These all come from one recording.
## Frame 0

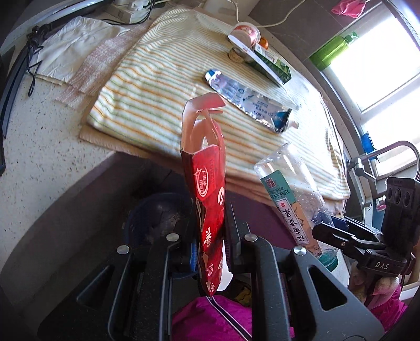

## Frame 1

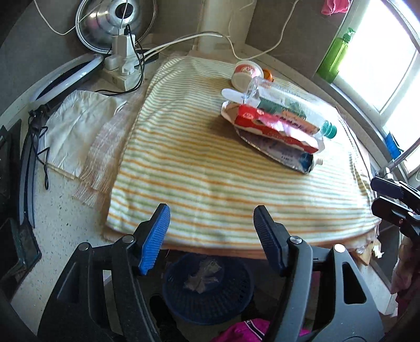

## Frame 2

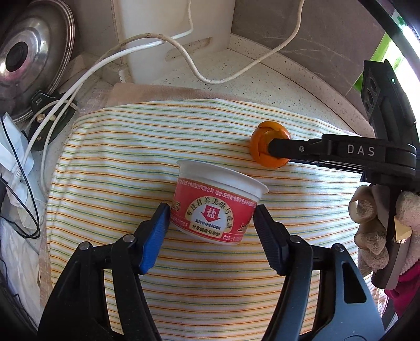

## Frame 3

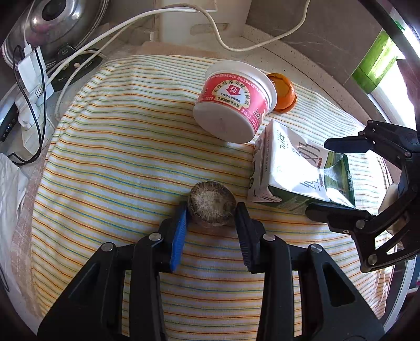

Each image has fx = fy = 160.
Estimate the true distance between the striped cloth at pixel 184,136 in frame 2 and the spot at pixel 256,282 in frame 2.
approximately 17.2 centimeters
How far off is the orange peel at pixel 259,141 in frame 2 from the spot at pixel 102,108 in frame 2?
approximately 20.8 centimeters
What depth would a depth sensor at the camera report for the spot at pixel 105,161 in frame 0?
approximately 14.2 centimeters
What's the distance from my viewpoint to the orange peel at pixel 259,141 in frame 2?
approximately 15.6 centimeters
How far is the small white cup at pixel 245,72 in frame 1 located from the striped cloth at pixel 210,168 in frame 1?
approximately 22.2 centimeters
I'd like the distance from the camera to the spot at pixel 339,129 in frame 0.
approximately 53.7 centimeters
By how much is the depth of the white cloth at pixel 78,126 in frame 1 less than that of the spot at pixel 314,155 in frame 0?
5.4 centimeters
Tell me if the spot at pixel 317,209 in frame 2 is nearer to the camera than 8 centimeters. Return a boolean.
false
